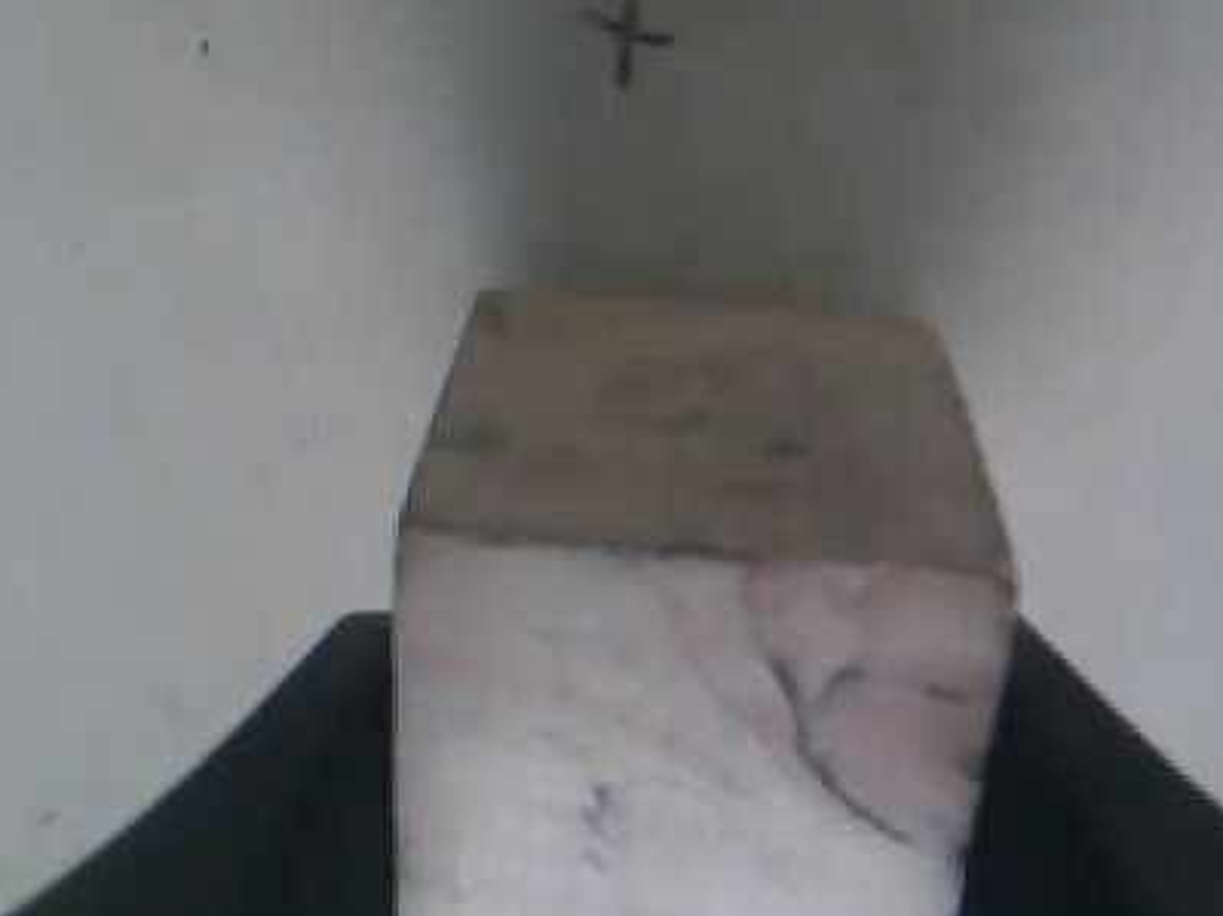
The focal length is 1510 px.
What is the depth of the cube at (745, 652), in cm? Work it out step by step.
Physical size ≈ 3.9 cm
Opposite edges: (396, 621), (1003, 675)
Size in the image = sqrt((1003 - 396)^2 + (675 - 621)^2) = 609 px
Distance from the camera = focal length * physical size / size in the image = 1510 * 3.9 / 609 = 9.7 cm
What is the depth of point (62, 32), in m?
0.154
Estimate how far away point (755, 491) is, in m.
0.102
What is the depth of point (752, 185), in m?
0.148
